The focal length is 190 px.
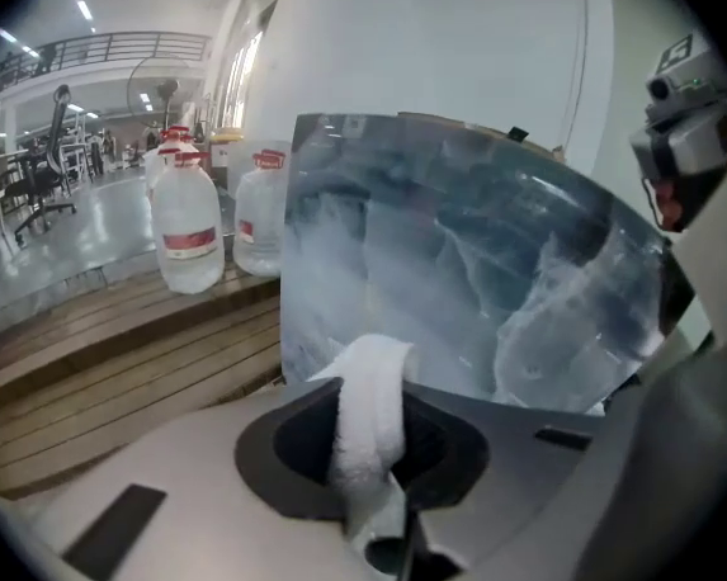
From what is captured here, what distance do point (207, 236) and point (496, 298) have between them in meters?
0.846

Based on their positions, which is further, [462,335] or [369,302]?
[369,302]

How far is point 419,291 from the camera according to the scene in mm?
208

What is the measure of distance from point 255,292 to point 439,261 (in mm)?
840

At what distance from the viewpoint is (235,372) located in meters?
0.554

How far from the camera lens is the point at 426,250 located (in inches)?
7.39

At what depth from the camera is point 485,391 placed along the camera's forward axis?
0.188 metres

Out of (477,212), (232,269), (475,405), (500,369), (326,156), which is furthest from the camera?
(232,269)

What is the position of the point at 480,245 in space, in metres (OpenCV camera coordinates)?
(0.104, -0.039, 0.154)

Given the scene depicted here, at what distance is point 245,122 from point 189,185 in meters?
1.672

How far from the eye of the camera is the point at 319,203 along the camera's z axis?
0.262 meters

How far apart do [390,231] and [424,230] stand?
0.131ft

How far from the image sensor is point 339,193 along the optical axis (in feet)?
0.765

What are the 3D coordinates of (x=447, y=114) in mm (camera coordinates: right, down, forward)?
(308, -620, 498)

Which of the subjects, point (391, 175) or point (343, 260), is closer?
point (391, 175)

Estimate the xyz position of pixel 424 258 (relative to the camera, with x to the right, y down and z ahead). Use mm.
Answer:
(63, -33, 192)

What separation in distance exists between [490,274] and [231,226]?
1.307 meters

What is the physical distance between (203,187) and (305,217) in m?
0.572

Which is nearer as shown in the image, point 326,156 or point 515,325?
point 515,325

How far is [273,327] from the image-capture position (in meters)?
0.752

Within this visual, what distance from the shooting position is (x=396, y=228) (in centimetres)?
20.1

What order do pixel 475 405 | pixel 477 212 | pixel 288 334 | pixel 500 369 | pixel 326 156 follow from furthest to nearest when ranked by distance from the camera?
pixel 288 334
pixel 326 156
pixel 500 369
pixel 477 212
pixel 475 405

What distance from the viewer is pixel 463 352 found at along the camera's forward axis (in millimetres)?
194
